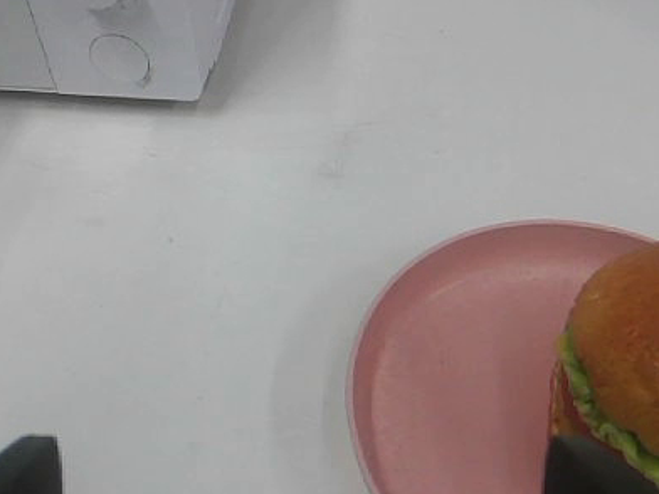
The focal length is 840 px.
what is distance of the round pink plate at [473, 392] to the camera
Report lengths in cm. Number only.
38.7
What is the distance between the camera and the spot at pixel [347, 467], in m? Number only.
0.370
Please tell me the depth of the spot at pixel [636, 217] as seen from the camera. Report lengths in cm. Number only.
47.1
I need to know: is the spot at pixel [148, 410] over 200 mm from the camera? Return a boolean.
true
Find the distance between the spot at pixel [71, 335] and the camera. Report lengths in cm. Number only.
42.2
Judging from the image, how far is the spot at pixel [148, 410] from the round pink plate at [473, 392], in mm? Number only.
152
